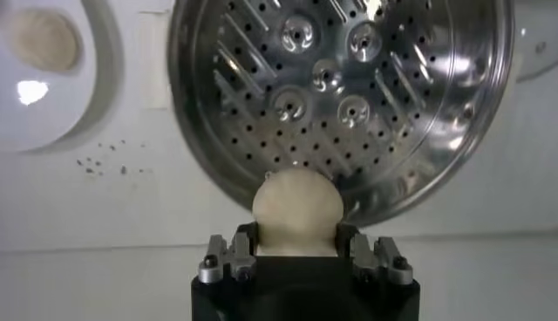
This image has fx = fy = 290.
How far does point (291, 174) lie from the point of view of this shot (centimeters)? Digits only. 23.5
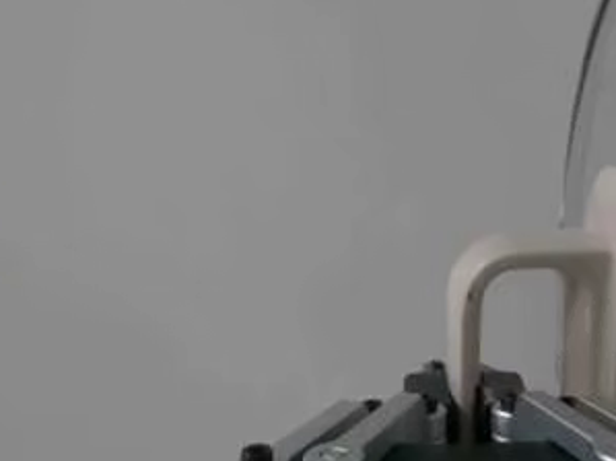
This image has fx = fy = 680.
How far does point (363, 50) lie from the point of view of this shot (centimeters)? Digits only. 58.6
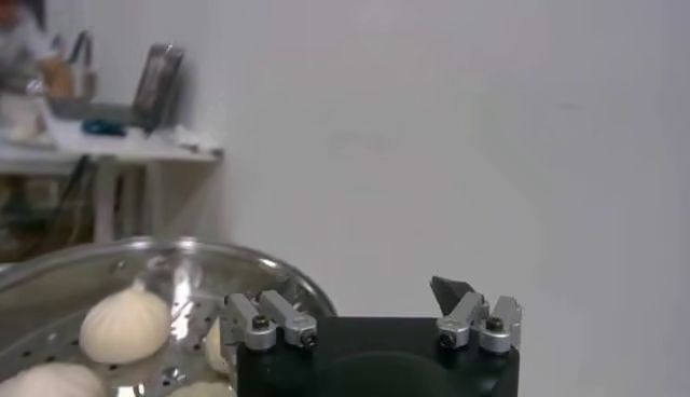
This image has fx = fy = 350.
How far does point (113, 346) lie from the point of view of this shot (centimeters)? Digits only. 31.8
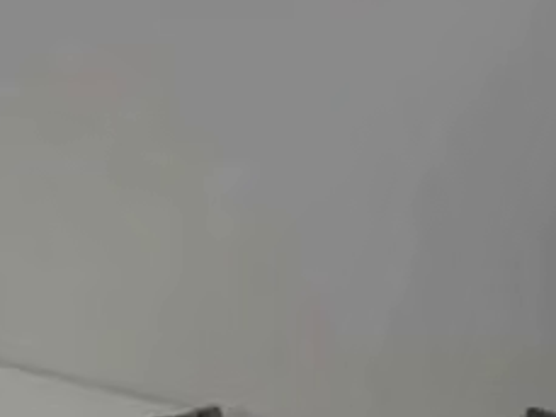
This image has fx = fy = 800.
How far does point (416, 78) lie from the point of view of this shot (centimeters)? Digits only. 49.8
